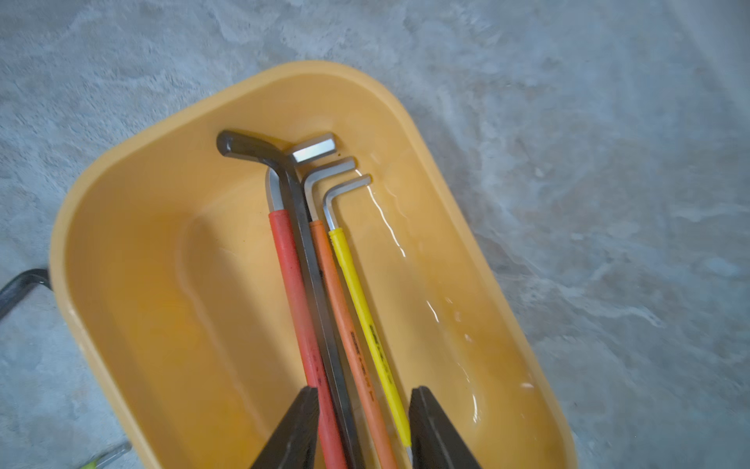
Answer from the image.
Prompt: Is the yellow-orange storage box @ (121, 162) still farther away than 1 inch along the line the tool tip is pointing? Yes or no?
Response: yes

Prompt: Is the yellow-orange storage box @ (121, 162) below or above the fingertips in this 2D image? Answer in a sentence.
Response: In the 2D image, the yellow-orange storage box @ (121, 162) is above the fingertips.

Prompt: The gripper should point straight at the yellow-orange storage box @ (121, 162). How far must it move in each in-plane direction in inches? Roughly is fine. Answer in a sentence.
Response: Lining the jaws up with the yellow-orange storage box @ (121, 162) requires a translation of 4 inches left and 3 inches up.

